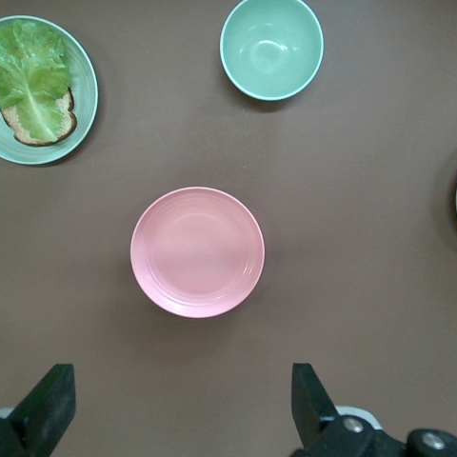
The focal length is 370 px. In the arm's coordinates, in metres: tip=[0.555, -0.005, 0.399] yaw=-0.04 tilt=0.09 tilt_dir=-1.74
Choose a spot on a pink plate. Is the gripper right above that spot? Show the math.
Pink plate: at (197, 245)
Where the gripper would land: (203, 227)
Gap right in the picture ≈ -0.010 m
Gap up in the picture ≈ -0.028 m
Picture right, in the arm's axes = (cos(yaw), sin(yaw)) = (cos(-0.04), sin(-0.04)) = (0.999, -0.040)
Picture up, in the arm's axes = (-sin(yaw), cos(yaw)) = (0.040, 0.999)
Move = gap right * picture right + gap up * picture up = -0.010 * (0.999, -0.040) + (-0.028) * (0.040, 0.999) = (-0.011, -0.028) m
New position = tip + move = (0.555, -0.005) + (-0.011, -0.028) = (0.544, -0.033) m
Distance to move = sqrt((-0.011)^2 + (-0.028)^2) = 0.030 m
Lined up (within 0.02 m)? 0.030 >= 0.02, so no
